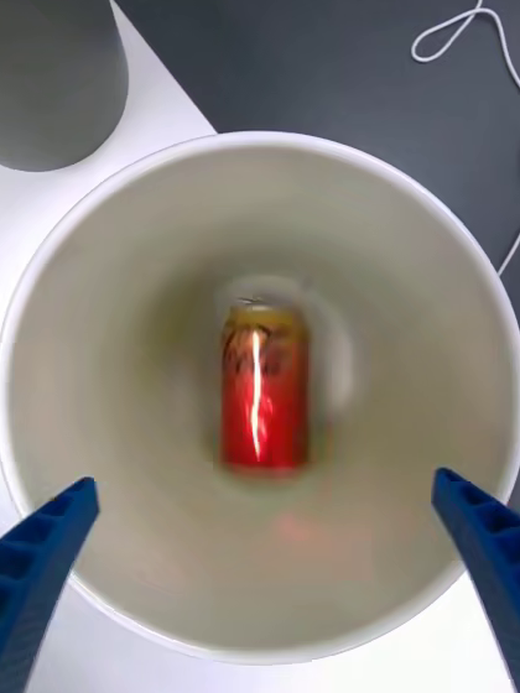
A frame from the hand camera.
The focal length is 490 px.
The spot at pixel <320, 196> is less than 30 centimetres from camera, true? yep
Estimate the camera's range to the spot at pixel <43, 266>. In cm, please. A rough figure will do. 19 centimetres
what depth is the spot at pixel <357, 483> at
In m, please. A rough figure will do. 0.28 metres
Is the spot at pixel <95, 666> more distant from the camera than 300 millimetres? yep
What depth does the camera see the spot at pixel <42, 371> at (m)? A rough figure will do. 0.22 metres
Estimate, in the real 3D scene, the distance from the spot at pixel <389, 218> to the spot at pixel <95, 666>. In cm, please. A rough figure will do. 45 centimetres
